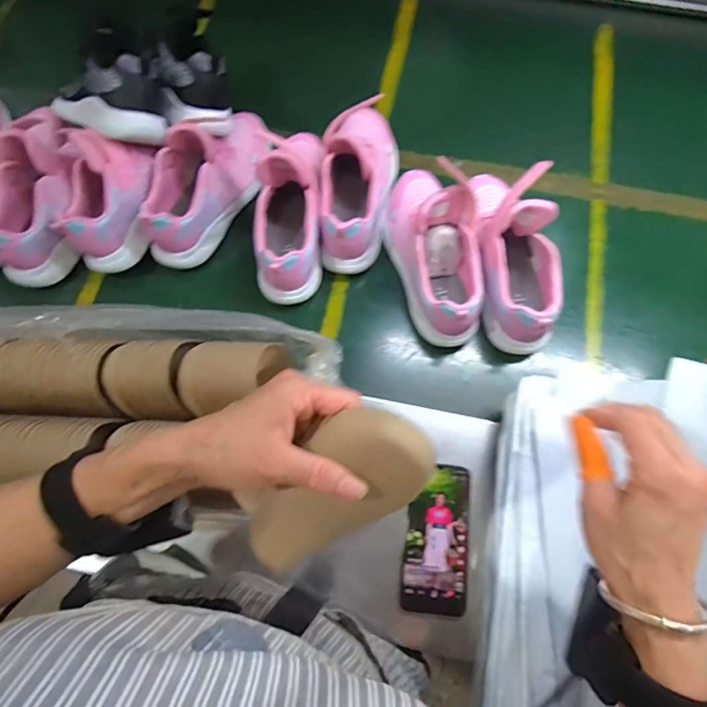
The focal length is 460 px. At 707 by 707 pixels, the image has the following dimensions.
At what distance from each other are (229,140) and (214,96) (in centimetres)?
5.9

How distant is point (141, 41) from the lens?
660 millimetres

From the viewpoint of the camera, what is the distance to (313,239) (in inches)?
23.83

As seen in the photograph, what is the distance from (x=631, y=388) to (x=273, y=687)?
1.370 feet

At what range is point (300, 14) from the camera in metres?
0.748

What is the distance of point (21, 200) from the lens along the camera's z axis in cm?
62.6

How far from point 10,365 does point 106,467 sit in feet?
0.769

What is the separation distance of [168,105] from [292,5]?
0.285 m

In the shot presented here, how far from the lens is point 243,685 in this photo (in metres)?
0.225

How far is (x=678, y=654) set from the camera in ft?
0.807

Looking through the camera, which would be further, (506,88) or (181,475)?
(506,88)

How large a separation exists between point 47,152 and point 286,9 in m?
0.428

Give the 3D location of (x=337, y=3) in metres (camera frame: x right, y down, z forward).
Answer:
(-0.026, -0.574, 0.762)

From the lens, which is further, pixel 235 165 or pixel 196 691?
pixel 235 165

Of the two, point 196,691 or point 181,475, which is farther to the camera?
point 181,475

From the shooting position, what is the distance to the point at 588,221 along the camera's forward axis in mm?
684

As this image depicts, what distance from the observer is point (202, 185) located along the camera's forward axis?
600 mm

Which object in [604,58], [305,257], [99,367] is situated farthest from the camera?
[604,58]

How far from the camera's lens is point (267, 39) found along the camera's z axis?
74.1 cm

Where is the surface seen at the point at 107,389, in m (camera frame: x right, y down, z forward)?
(-0.234, 0.034, 0.442)

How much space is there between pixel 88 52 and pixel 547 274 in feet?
2.178

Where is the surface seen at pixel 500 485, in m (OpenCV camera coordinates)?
(0.165, 0.149, 0.523)

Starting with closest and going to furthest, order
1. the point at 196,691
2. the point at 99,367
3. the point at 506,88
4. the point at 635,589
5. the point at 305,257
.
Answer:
the point at 196,691, the point at 635,589, the point at 99,367, the point at 305,257, the point at 506,88
